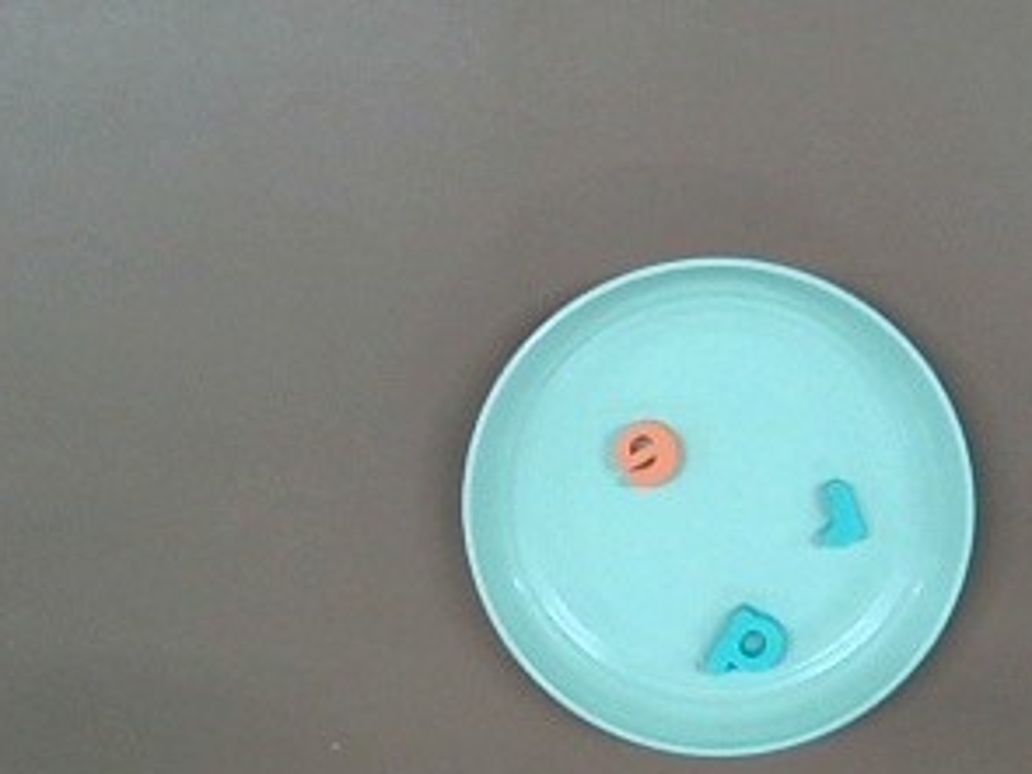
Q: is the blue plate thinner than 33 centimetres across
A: yep
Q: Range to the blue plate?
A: 54.3 centimetres
